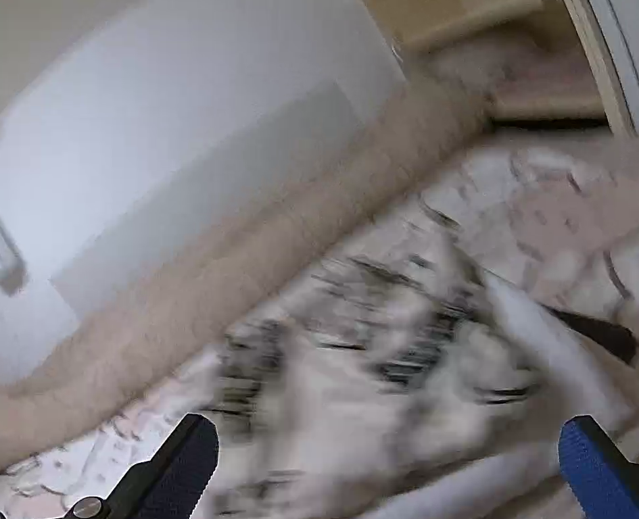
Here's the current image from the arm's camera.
What is the Euclidean distance between the surface at <392, 13> and the surface at <321, 313>? Round it. Don't use digits.
fifty-two inches

Which is nearest the camera out of the surface at <420, 159> and the surface at <528, 225>?
the surface at <528, 225>

Which is closer: the surface at <158, 383>, the surface at <250, 513>?
the surface at <250, 513>

Camera-to-surface at <383, 109> range? Round it. Don't use digits.
fifty-three inches

Can you estimate how far the surface at <528, 225> is from the surface at <383, 109>? Round it. Don't use digits.
thirty-three inches

